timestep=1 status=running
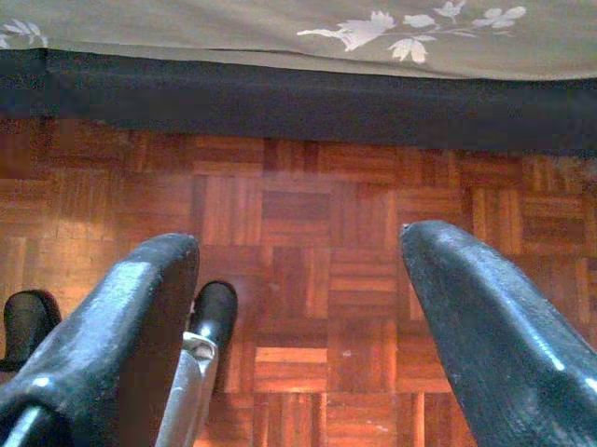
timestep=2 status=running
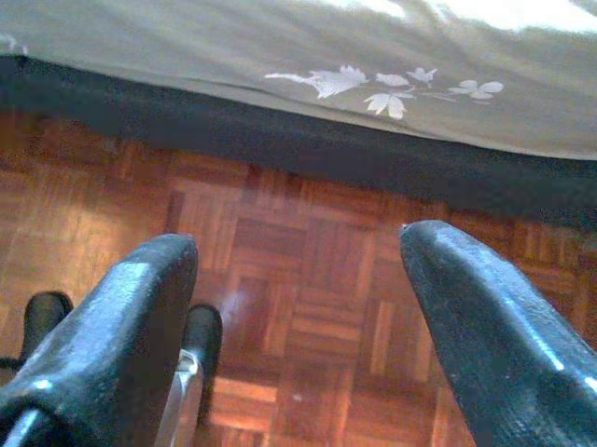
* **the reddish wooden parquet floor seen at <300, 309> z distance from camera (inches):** 26.3
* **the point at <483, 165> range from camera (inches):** 18.5
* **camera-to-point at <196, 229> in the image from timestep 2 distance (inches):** 26.6
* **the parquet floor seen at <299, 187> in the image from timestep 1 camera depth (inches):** 27.7
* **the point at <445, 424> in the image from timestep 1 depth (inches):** 26.9
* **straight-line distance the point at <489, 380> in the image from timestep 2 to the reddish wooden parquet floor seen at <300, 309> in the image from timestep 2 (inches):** 24.4
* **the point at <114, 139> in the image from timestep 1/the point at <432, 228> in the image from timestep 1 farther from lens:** point at <114, 139> in the image from timestep 1
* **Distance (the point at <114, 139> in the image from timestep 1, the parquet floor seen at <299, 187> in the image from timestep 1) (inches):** 13.7
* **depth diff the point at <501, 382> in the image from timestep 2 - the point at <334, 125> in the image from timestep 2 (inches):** -15.8
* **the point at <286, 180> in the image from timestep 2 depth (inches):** 27.3
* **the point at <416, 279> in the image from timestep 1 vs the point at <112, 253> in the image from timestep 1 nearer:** point at <416, 279> in the image from timestep 1
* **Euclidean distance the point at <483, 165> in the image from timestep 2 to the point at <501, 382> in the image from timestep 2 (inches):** 18.3
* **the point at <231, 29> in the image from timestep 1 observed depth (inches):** 15.6
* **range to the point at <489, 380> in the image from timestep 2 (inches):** 2.5
